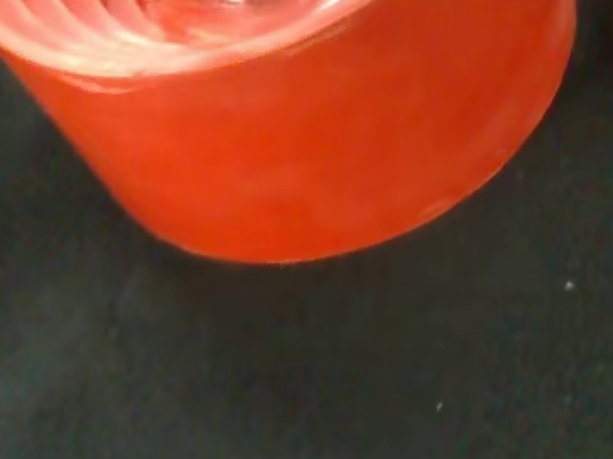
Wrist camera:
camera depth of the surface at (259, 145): 14cm.
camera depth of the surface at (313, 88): 13cm.
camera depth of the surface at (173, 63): 13cm.
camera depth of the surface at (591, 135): 16cm.
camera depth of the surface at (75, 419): 16cm.
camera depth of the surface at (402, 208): 16cm.
